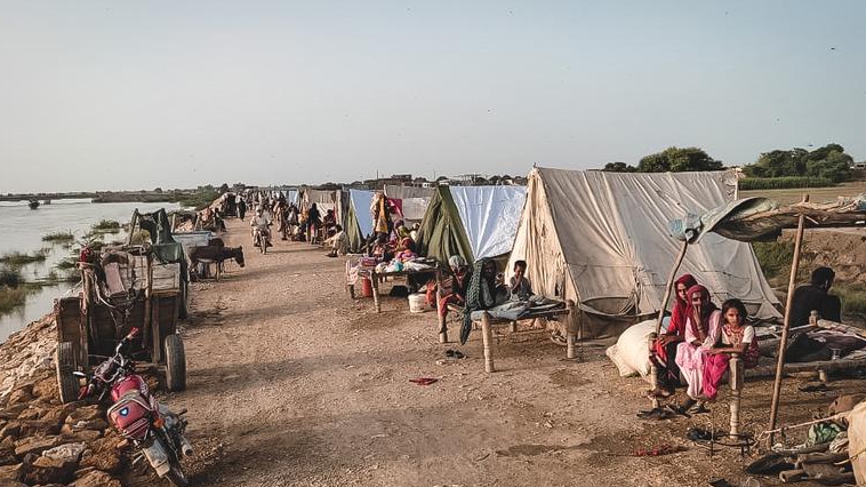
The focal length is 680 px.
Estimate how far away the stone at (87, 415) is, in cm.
628.1
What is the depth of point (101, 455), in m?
5.324
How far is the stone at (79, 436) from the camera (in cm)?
583.6
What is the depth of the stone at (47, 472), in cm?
504.7
